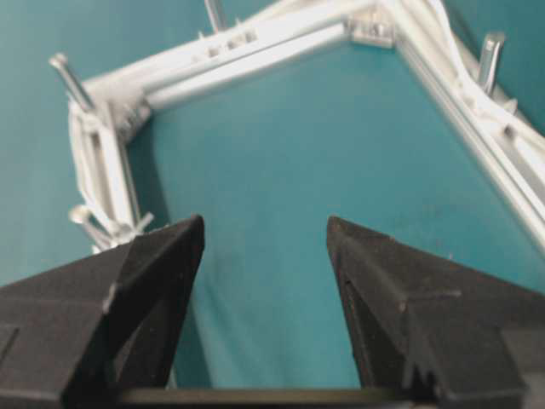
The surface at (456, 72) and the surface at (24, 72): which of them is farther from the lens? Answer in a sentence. Between the surface at (456, 72) and the surface at (24, 72), the more distant from the lens is the surface at (24, 72).
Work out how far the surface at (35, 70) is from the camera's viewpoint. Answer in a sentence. In camera coordinates, the surface at (35, 70) has a depth of 0.520 metres.
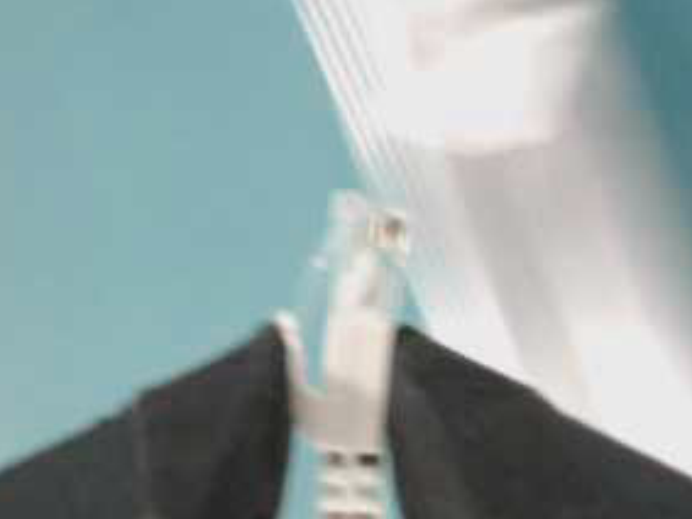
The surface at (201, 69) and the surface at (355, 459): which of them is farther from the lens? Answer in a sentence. Between the surface at (201, 69) and the surface at (355, 459), the more distant from the lens is the surface at (201, 69).
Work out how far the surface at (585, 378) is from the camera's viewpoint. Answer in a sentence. In camera coordinates, the surface at (585, 378) has a depth of 0.248 metres.
